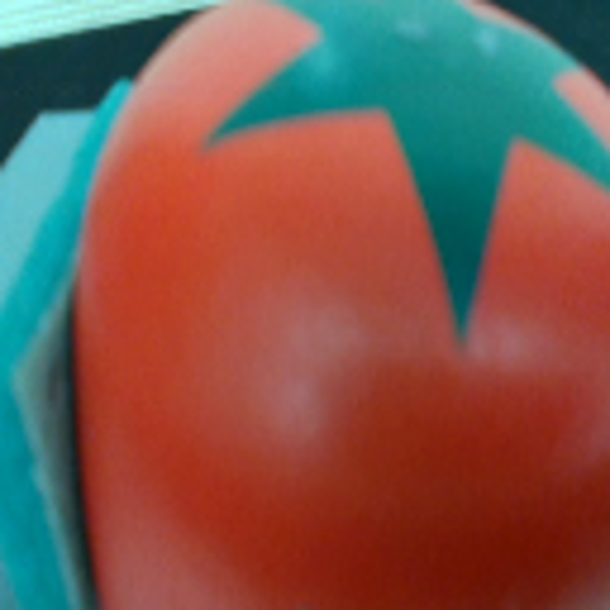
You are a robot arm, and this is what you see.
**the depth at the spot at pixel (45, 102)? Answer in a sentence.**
It's 6.3 inches away.

